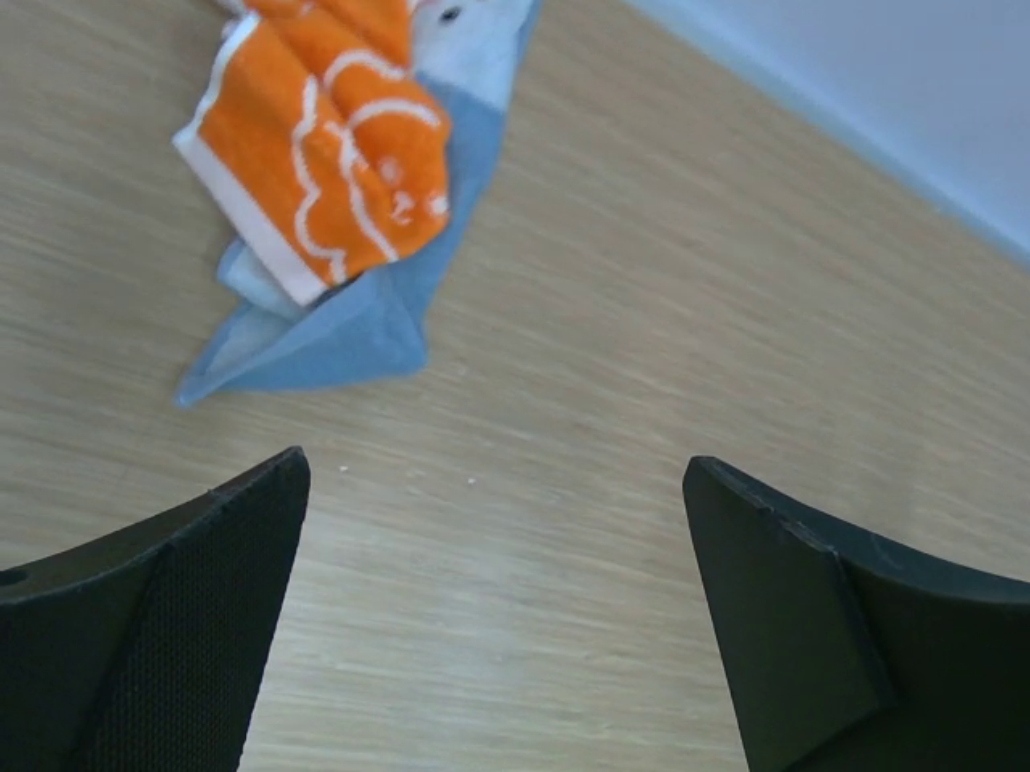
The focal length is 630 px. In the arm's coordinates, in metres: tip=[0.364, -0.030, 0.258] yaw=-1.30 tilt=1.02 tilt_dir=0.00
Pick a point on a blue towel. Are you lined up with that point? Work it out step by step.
Blue towel: pixel (362, 333)
Spot straight below the gripper: (338, 454)
Offset right in the image ~ 0.004 m
Offset up in the image ~ 0.066 m
Image right, in the arm's axes = (cos(yaw), sin(yaw)) = (cos(-1.30), sin(-1.30)) = (0.267, -0.964)
Image up, in the arm's axes = (-sin(yaw), cos(yaw)) = (0.964, 0.267)
Move = offset right * image right + offset up * image up = 0.004 * (0.267, -0.964) + 0.066 * (0.964, 0.267) = (0.065, 0.014) m
New position = tip + move = (0.364, -0.030) + (0.065, 0.014) = (0.429, -0.016) m
Distance to move = sqrt(0.065**2 + 0.014**2) = 0.066 m
Lined up (within 0.02 m)? 0.066 >= 0.02, so no
